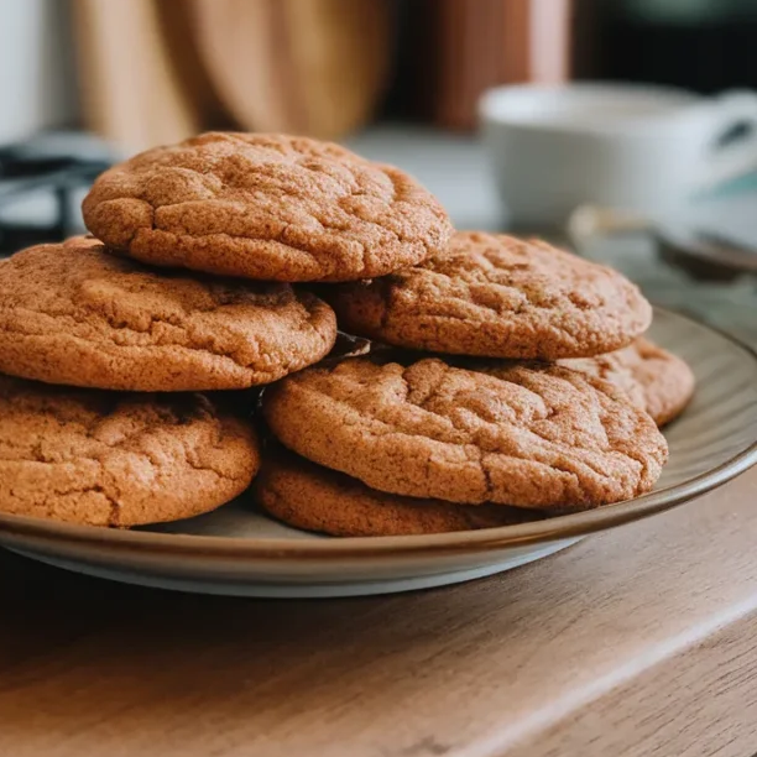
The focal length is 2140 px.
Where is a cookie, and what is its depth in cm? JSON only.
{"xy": [471, 429], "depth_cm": 52.9}
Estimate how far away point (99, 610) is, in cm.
53.5
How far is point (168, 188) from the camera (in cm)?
55.0
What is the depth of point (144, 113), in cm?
97.6
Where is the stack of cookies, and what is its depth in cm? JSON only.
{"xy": [269, 354], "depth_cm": 53.1}
